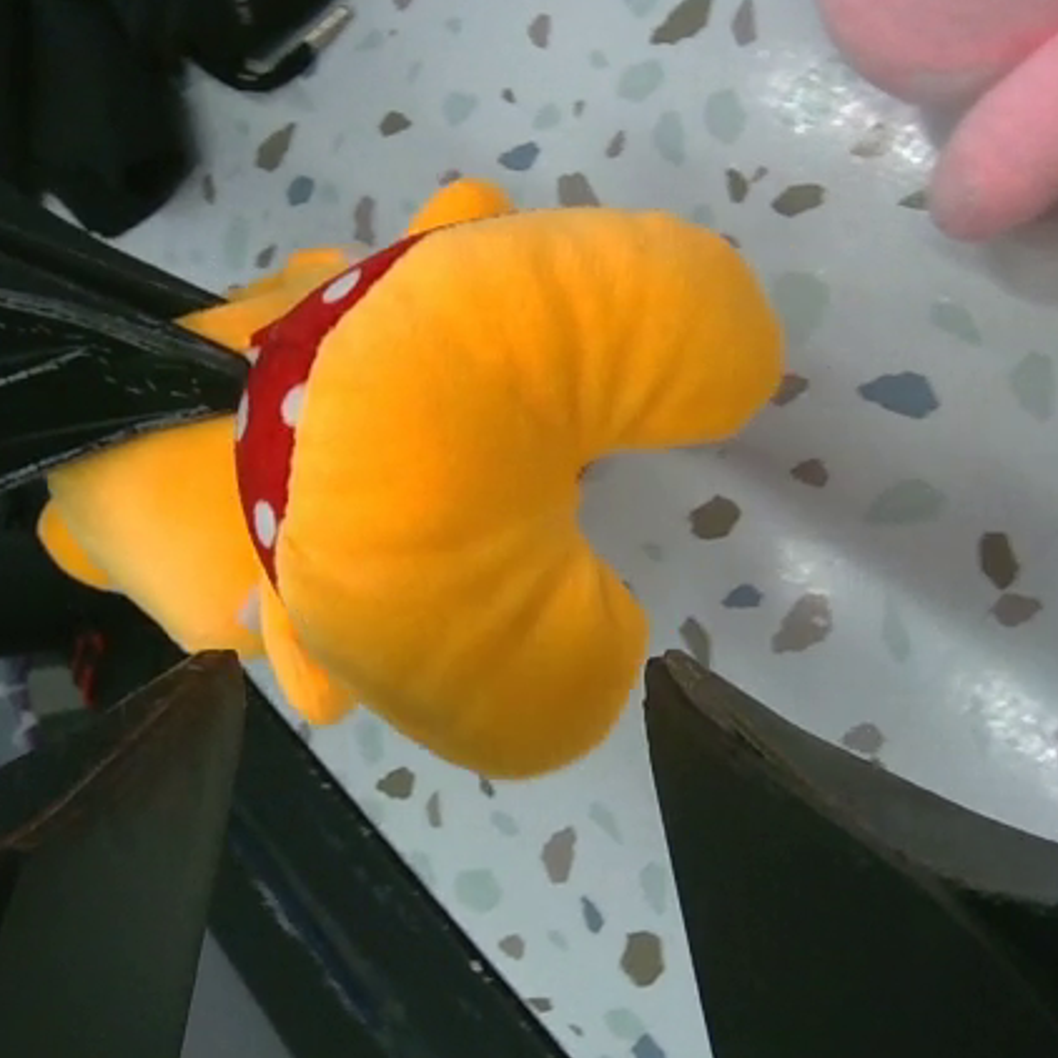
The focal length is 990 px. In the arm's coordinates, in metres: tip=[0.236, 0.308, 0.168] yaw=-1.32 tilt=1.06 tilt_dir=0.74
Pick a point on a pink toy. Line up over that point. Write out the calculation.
Pink toy: at (956, 16)
Going straight down, the gripper lands at: (455, 660)
Gap right in the picture ≈ 0.051 m
Gap up in the picture ≈ 0.121 m
Picture right, in the arm's axes = (cos(yaw), sin(yaw)) = (cos(-1.32), sin(-1.32)) = (0.248, -0.969)
Picture up, in the arm's axes = (-sin(yaw), cos(yaw)) = (0.969, 0.248)
Move = gap right × picture right + gap up × picture up = 0.051 × (0.248, -0.969) + 0.121 × (0.969, 0.248) = (0.130, -0.019) m
New position = tip + move = (0.236, 0.308) + (0.130, -0.019) = (0.366, 0.289) m
Length of the move = √(0.130² + (-0.019)²) = 0.131 m
Lined up to begin with (within 0.02 m)? 0.131 ≥ 0.02, so no
